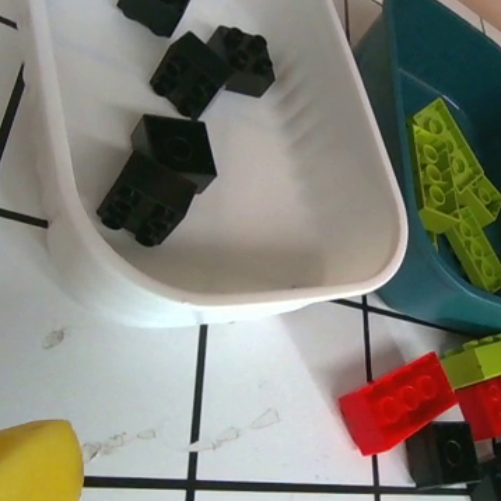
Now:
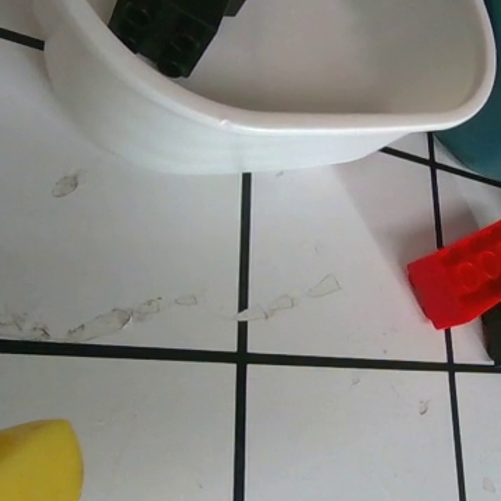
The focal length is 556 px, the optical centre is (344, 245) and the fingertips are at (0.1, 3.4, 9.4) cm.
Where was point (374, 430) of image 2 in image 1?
out of view
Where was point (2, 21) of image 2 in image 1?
[16, 207]
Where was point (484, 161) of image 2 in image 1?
[408, 306]
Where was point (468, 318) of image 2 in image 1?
[390, 446]
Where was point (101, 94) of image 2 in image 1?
[87, 272]
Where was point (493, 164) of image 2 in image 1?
[416, 308]
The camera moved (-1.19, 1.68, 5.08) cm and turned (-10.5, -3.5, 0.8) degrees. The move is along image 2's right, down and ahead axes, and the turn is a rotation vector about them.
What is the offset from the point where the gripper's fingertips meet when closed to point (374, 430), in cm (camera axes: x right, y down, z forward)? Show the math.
Same point in image 1: out of view, so can't triangulate
Depth by eye ≈ 21.4 cm
Right of the camera = (x − centre x) × depth / focal length = (374 − 344) × 21.4 / 556 = 1.2 cm
Down from the camera = (y − centre y) × depth / focal length = (430 − 245) × 21.4 / 556 = 7.1 cm
Offset = (right, down, depth) − fingertips = (1.2, 7.1, 21.4) − (0.1, 3.4, 9.4) = (1.1, 3.7, 12.0) cm
If I closed now, would that point be between the fingertips? no
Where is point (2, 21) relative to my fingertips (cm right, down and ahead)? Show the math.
Same point in image 1: (16, 207)
Lens distortion: small
With the camera's turn undone = (16, 207) rotated by (10.5, 3.5, -0.8) degrees = (51, 110)
Parallax in y = 110 − 21 = 89 px
Pixels from centre = 110 − 245 = -135 px
Depth = (focal length × move down − pixels from centre × move ahead) / parallax = (556 × 1.68 − (-135) × 5.08) / 89 = (934.08 − (-685.8)) / 89 = 1619.88 / 89 = 18.2 cm
Right of the camera ≈ -11.4 cm
Down from the camera ≈ -7.4 cm
Offset = (right, down, depth) − fingertips = (-11.4, -7.4, 18.2) − (0.1, 3.4, 9.4) = (-11.5, -10.8, 8.8) cm
If I closed now, would that point be between the fingertips? no
